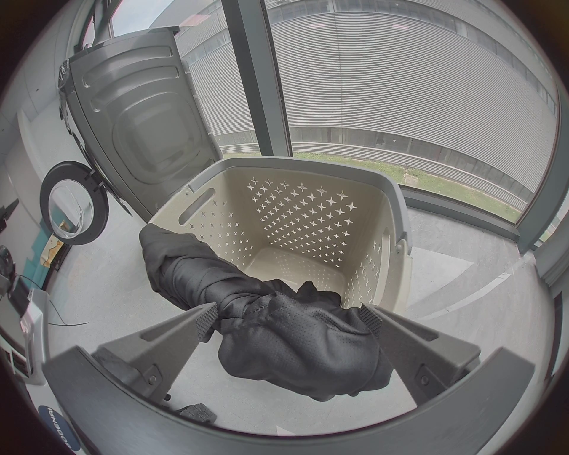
Find the depth of the spot at (208, 96). A rough figure will do. Say it as you would aloud.
sixty-four centimetres
Would the spot at (369, 223) be more than 10 centimetres from the camera in this shot? Write 1 for yes and 0 for no.
1
Taking the spot at (258, 351) as the reference, how far behind it is the spot at (334, 116) in depth? A rough figure will do. Say it as you would aloud.
forty-five centimetres
